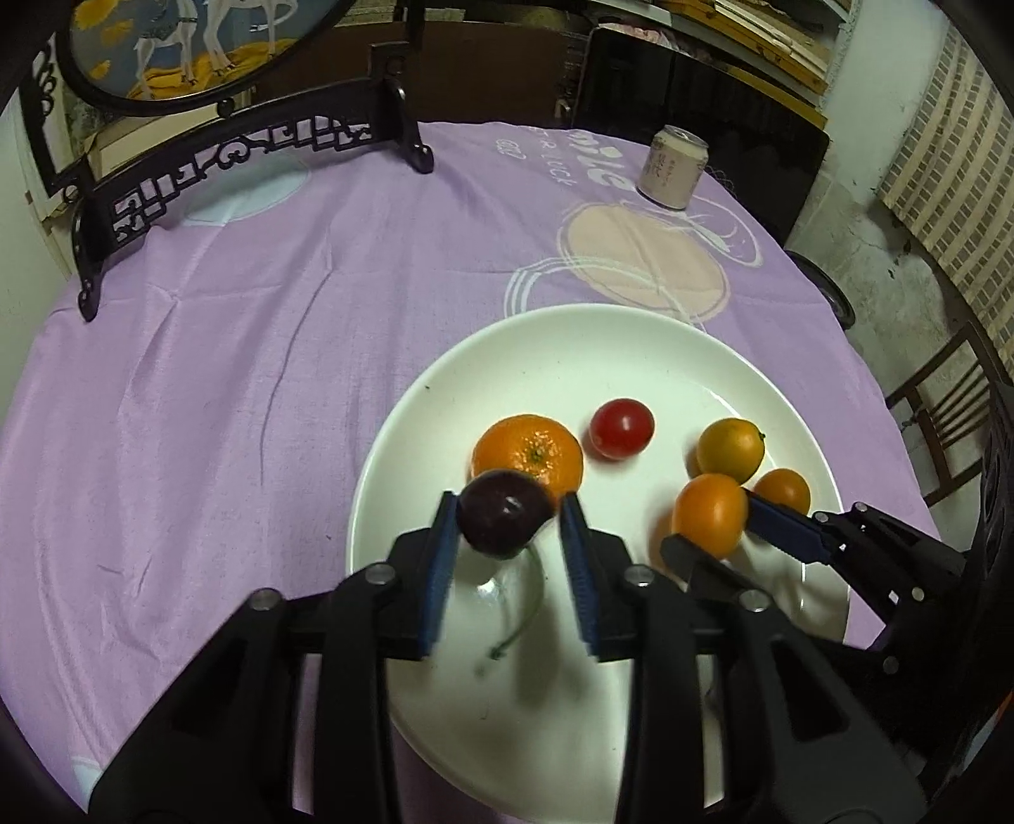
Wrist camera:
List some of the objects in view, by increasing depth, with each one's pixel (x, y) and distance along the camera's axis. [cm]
white plate: [537, 733]; 11.4 cm
red cherry tomato: [622, 428]; 16.9 cm
beverage can: [675, 163]; 33.1 cm

